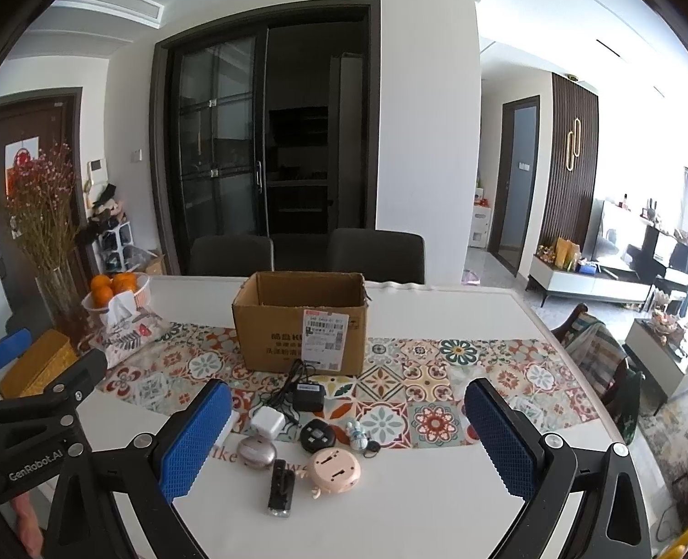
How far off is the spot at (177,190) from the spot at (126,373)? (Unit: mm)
Somewhere around 1689 mm.
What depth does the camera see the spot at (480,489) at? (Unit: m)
That's 0.285 m.
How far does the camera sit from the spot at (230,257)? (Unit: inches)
Around 38.7 in.
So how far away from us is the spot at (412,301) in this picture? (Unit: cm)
The depth is 78.7 cm.
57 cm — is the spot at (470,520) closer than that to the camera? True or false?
true
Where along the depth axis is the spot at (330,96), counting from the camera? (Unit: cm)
155.9 cm, roughly.
